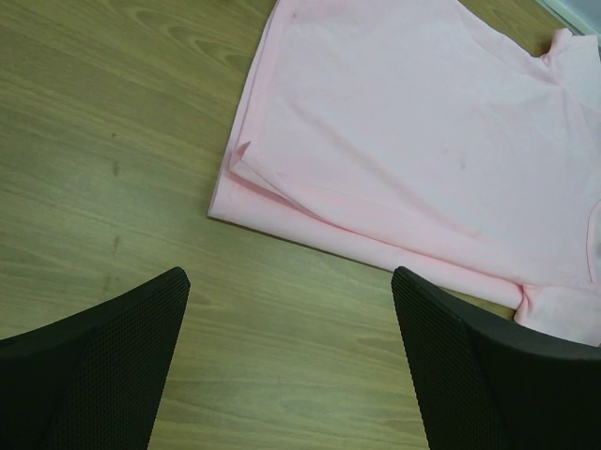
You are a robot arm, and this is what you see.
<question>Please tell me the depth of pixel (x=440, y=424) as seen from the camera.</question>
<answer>Close to 9.9 centimeters.</answer>
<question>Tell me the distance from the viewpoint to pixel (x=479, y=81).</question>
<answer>About 46.1 centimeters from the camera.</answer>
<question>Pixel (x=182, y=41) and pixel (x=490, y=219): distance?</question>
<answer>Best guess: 38.8 centimeters.</answer>
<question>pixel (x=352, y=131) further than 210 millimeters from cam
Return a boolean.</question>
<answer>True</answer>
